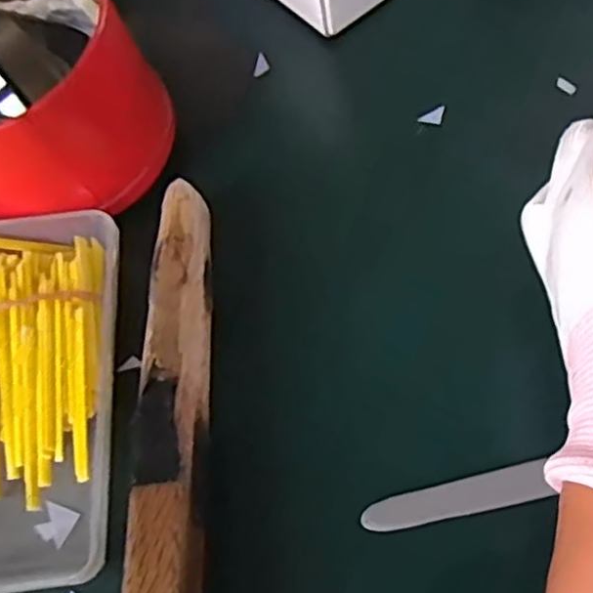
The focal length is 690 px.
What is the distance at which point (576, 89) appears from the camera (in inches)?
13.17

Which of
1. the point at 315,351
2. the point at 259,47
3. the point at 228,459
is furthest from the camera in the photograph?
the point at 259,47

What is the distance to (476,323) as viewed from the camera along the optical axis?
32.7cm

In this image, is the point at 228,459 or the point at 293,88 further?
the point at 293,88

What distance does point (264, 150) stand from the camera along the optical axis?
361 mm

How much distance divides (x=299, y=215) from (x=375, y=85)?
73 mm

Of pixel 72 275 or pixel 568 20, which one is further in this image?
pixel 568 20

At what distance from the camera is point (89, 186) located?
0.321m

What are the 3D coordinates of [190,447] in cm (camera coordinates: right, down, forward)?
(-3.6, 5.6, 25.2)

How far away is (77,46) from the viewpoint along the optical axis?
362mm

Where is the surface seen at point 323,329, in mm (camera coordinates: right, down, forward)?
(15, 17, 335)

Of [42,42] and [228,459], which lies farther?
[42,42]

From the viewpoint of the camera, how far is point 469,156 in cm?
33.6

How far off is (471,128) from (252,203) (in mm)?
113

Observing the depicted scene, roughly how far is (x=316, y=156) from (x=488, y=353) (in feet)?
0.419

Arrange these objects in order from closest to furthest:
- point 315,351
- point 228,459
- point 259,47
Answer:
point 228,459, point 315,351, point 259,47

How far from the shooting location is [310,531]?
0.276 meters

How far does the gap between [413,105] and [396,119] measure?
0.011 meters

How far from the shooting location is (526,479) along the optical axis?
0.246 m

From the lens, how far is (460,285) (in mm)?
333

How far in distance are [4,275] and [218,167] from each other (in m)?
0.115

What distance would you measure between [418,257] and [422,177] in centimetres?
3.9

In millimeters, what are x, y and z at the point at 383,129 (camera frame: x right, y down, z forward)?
(45, -79, 346)
